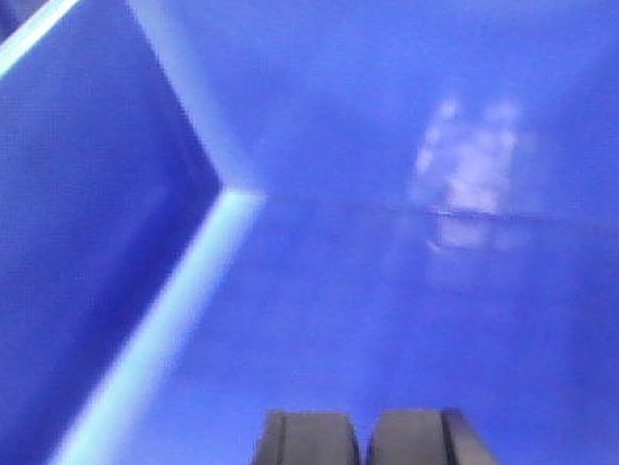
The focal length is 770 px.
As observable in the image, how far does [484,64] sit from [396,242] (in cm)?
13.7

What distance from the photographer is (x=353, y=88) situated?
1.499 feet

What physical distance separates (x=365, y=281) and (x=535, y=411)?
138 mm

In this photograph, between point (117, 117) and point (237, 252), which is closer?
point (117, 117)

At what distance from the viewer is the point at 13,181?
0.40m

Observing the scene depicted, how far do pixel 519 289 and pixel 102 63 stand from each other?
0.911 feet

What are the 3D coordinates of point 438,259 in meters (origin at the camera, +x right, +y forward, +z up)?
(0.082, 0.489, -0.017)

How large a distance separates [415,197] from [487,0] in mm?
145

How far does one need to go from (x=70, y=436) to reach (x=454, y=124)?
0.910 feet

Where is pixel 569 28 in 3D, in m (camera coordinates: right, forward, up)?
(0.130, 0.385, 0.102)

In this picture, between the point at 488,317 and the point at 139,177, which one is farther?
the point at 139,177

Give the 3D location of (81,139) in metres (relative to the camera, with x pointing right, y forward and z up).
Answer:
(-0.127, 0.446, 0.052)

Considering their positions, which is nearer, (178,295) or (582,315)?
(582,315)

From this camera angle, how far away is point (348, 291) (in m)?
0.49

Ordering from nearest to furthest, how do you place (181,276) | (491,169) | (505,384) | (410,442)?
(410,442)
(505,384)
(491,169)
(181,276)

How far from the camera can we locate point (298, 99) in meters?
0.48

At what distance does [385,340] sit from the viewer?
454 mm

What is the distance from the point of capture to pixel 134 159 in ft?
1.62

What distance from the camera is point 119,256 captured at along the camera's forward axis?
48.6cm

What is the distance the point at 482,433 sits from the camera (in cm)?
39.8

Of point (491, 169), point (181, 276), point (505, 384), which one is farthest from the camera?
point (181, 276)

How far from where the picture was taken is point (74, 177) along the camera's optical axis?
44.3cm

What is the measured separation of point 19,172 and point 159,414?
15.0cm
